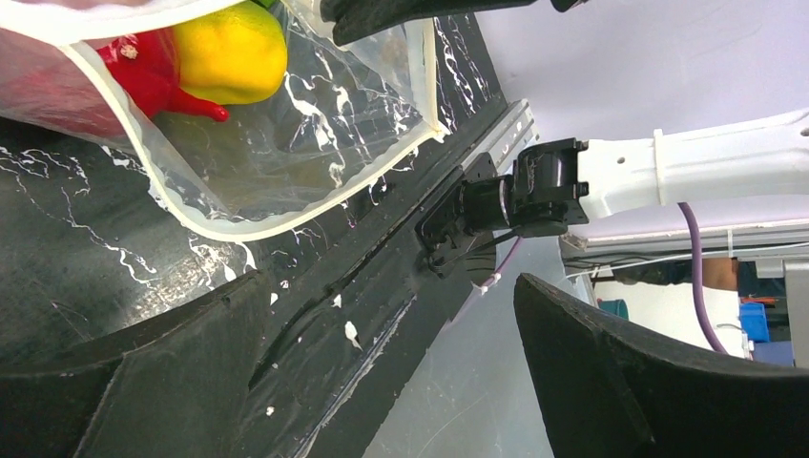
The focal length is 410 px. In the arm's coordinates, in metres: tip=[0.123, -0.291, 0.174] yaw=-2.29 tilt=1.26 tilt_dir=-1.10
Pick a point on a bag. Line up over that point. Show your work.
Bag: at (251, 172)
Spot straight below the gripper: (190, 296)
Gap right in the picture ~ 0.032 m
Gap up in the picture ~ 0.089 m
Picture right, in the arm's axes = (cos(yaw), sin(yaw)) = (cos(-2.29), sin(-2.29)) = (-0.659, -0.752)
Picture up, in the arm's axes = (-sin(yaw), cos(yaw)) = (0.752, -0.659)
Move = gap right * picture right + gap up * picture up = 0.032 * (-0.659, -0.752) + 0.089 * (0.752, -0.659) = (0.046, -0.083) m
Target = tip + move = (0.123, -0.291) + (0.046, -0.083) = (0.169, -0.374) m
Length of the move = sqrt(0.046**2 + (-0.083)**2) = 0.095 m
Already lined up (within 0.02 m)? 0.095 >= 0.02, so no
